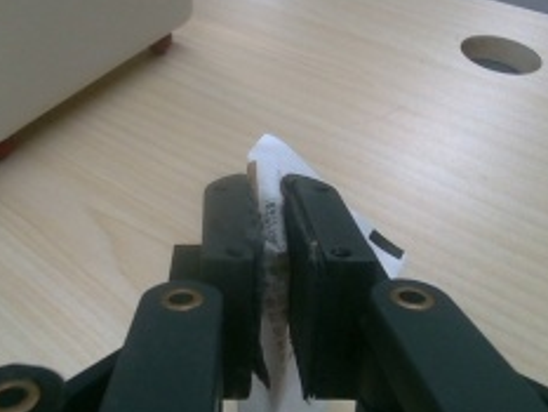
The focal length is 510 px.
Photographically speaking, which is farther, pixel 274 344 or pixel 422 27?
pixel 422 27

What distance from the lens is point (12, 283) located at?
18.7 centimetres

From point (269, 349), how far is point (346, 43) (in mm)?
276

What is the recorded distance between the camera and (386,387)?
7.0 cm

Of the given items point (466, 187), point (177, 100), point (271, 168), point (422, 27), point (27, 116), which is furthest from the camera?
point (422, 27)

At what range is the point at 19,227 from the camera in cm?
20.5

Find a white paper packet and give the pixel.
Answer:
[370, 241]

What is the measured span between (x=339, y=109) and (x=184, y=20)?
0.348 ft

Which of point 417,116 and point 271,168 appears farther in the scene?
point 417,116

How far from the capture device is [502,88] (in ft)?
1.016

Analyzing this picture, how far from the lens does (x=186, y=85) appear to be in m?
0.284

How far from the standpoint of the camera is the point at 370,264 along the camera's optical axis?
0.251ft

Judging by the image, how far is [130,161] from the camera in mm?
238

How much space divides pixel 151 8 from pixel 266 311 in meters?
0.222

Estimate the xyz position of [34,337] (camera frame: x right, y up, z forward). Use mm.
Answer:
(-84, -46, 174)

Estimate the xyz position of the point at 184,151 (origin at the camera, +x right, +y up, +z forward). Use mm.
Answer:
(-44, 27, 247)

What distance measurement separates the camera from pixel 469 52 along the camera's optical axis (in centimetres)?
35.3
